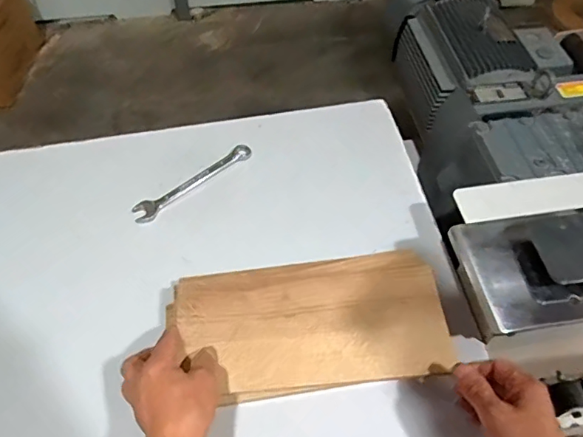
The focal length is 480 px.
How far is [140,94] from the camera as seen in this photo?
2.11 m

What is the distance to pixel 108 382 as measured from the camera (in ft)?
1.83

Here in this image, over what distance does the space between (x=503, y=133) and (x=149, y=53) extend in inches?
79.10

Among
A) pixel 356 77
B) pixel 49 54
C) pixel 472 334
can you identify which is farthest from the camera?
pixel 49 54

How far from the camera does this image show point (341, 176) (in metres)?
0.75

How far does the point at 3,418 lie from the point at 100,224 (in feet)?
0.93

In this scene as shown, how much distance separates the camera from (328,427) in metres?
0.52

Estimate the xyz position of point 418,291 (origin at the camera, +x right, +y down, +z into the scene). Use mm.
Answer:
(145, 84, 551)

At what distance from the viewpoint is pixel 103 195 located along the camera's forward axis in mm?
718

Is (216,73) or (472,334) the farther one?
(216,73)

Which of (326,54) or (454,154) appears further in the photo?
(326,54)

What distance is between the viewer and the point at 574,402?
46.1cm

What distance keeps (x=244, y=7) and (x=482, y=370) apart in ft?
8.49

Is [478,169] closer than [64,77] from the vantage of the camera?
Yes

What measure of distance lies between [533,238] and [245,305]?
0.33 m

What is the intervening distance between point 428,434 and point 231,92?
198.5 cm

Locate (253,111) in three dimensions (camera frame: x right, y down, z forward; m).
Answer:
(-0.174, -0.494, 2.247)

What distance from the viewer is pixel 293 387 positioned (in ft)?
1.66

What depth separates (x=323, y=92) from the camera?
222.0 cm

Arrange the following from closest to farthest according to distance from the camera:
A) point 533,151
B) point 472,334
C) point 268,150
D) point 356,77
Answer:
point 472,334 < point 533,151 < point 268,150 < point 356,77

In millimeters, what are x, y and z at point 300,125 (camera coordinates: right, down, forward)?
(14, -150, 788)

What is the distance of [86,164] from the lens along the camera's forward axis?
753 mm

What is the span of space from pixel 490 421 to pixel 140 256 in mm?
466
